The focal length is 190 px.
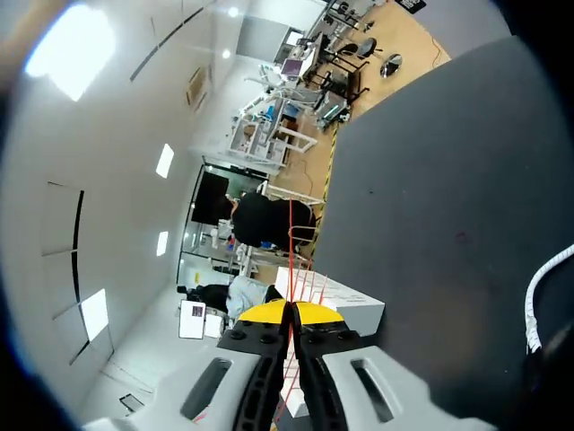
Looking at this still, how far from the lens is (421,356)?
0.561 feet

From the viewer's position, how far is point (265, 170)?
197.13 inches

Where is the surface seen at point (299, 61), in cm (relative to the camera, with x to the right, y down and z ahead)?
(9.0, -198.6, 176.5)

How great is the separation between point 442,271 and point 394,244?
0.111 metres

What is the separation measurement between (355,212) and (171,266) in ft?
20.950

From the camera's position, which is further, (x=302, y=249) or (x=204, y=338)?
(x=204, y=338)

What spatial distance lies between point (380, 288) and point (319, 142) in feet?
9.586

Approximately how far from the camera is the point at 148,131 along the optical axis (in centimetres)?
198.0

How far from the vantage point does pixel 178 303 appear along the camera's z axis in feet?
13.517

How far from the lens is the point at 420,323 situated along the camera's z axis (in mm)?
201

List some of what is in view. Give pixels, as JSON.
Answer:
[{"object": "white block", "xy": [335, 293]}, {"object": "tape strand", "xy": [290, 255]}]

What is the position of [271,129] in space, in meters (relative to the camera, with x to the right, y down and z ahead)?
(-0.338, -1.473, 2.849)

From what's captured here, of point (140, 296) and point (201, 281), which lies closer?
point (140, 296)

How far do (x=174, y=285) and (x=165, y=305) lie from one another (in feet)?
5.003

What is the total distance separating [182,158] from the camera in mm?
3970

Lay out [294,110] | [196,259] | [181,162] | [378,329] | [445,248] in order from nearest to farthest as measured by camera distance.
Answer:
[445,248]
[378,329]
[181,162]
[294,110]
[196,259]

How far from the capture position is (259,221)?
4.726 feet

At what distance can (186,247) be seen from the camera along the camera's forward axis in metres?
5.393
